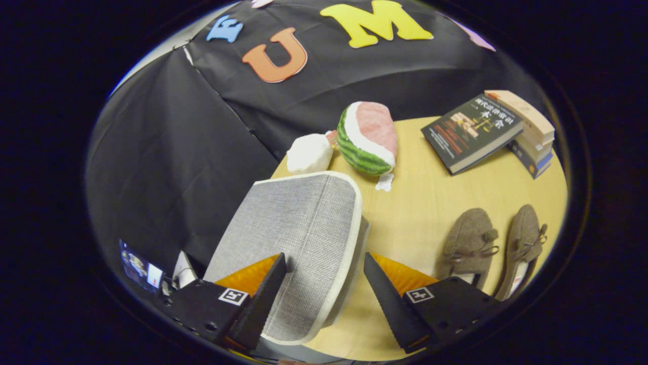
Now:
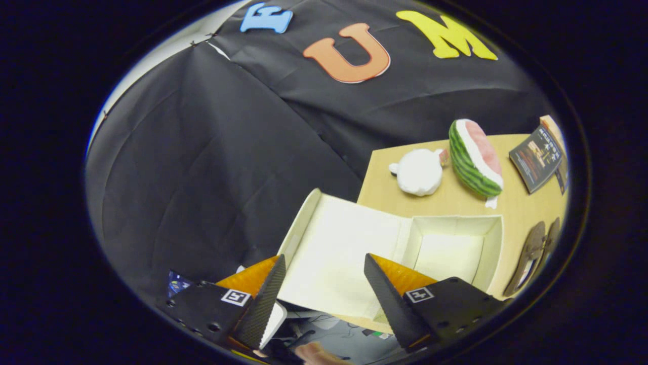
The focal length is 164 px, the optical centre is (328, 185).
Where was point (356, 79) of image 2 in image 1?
[278, 79]
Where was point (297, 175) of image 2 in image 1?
[228, 166]
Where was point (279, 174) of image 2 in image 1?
[213, 164]
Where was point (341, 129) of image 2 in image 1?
[269, 125]
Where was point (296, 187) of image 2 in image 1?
[226, 176]
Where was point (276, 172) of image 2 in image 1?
[210, 162]
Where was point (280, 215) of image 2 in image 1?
[212, 202]
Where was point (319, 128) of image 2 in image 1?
[251, 124]
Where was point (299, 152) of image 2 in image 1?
[231, 145]
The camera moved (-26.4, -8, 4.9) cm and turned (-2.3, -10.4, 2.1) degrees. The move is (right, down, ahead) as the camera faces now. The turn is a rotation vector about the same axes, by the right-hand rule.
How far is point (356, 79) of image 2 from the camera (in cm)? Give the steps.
In image 1: (278, 79)
Lens distortion: too large to triangulate
Depth ≈ 53.0 cm
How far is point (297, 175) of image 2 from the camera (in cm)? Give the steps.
In image 1: (228, 166)
Lens distortion: too large to triangulate
Depth ≈ 84.3 cm
